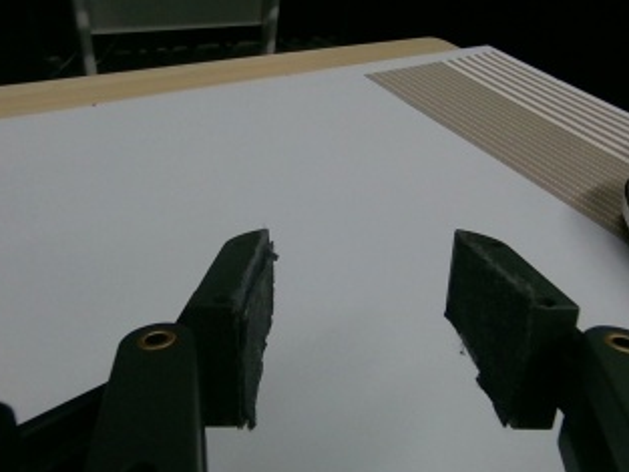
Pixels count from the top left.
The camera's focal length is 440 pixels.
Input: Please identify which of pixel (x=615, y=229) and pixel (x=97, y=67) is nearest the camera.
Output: pixel (x=615, y=229)
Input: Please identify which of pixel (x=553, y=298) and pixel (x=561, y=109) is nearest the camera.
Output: pixel (x=553, y=298)
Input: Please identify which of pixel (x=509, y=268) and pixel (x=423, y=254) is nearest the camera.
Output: pixel (x=509, y=268)
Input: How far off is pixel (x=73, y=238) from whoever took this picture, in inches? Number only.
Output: 10.2
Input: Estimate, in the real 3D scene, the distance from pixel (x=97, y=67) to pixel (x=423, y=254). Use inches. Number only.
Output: 71.2
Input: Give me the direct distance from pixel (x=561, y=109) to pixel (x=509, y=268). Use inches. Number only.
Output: 21.8
